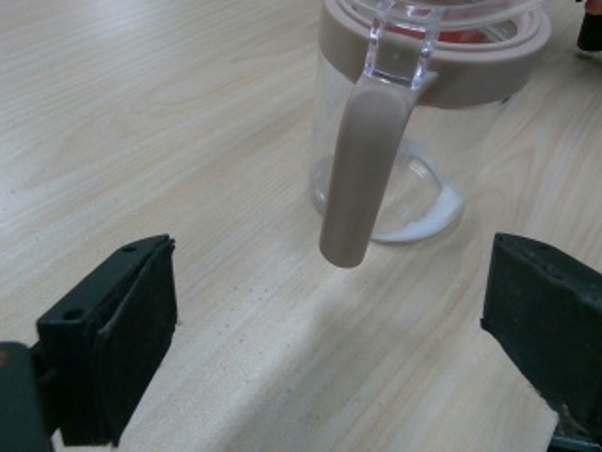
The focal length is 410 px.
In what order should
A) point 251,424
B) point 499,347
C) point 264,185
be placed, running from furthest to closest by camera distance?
1. point 264,185
2. point 499,347
3. point 251,424

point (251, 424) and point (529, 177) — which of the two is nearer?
point (251, 424)

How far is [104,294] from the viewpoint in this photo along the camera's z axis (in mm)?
69

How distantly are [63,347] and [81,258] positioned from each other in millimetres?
123

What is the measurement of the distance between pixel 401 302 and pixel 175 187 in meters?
0.121

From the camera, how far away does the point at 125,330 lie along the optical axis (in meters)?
0.071

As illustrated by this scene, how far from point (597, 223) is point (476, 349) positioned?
4.24 inches

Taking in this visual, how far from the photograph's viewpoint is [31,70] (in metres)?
0.266

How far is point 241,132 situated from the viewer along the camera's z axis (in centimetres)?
23.7

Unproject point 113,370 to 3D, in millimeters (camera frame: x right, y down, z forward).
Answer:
(-32, 24, 68)

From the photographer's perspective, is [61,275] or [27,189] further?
[27,189]

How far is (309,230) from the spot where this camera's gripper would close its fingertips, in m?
0.079

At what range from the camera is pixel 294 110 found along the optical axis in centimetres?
25.5

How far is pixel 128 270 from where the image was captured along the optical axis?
7.7 cm

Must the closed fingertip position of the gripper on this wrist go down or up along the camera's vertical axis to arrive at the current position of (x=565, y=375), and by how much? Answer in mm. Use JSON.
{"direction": "down", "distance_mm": 19}

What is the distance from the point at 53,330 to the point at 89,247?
0.127m

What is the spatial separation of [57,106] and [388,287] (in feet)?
0.720

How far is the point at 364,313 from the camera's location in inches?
6.47

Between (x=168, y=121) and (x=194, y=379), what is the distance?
0.156 meters

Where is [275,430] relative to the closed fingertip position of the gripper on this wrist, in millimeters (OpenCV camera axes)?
(-18, 61, 21)

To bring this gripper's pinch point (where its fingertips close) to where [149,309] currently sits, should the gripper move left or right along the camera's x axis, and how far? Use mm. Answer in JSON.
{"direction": "left", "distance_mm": 40}

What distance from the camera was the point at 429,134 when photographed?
0.142 m

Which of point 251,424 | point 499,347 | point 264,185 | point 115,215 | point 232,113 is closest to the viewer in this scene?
point 251,424

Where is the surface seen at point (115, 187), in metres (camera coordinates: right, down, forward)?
(-0.092, -0.019, 0.201)

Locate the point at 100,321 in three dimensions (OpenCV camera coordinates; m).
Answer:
(-0.033, 0.015, 0.066)

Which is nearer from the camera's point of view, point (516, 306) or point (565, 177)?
point (516, 306)

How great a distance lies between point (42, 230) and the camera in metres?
0.180
